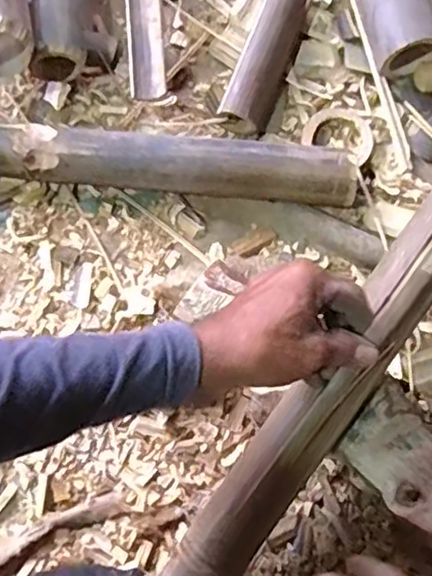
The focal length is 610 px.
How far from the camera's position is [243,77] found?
61.6 centimetres

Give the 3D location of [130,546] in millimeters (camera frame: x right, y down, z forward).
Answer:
(-75, 228, 545)

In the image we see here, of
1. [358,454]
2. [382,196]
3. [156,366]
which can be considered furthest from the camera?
[382,196]

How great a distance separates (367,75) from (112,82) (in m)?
0.273

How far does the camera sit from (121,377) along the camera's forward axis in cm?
35.3

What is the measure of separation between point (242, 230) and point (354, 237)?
112 mm

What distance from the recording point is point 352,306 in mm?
439

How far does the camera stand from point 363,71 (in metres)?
0.655

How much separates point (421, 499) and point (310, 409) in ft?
0.467

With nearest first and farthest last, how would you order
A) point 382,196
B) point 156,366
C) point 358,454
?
point 156,366
point 358,454
point 382,196

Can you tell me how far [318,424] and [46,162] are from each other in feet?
1.133

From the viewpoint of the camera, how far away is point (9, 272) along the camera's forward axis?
608 millimetres

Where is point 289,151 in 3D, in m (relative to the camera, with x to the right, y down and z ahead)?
(0.069, -0.128, 0.575)

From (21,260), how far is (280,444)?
314 millimetres

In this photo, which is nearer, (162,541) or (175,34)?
(162,541)

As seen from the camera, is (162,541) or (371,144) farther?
(371,144)

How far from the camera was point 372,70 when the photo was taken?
0.653m

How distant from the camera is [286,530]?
552 millimetres

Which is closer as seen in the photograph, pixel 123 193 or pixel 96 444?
pixel 96 444

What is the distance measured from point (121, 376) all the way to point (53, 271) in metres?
0.284

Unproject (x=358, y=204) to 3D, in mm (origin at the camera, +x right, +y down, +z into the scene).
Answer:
(145, -85, 621)

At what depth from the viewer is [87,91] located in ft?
2.151

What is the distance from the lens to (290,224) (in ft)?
2.023
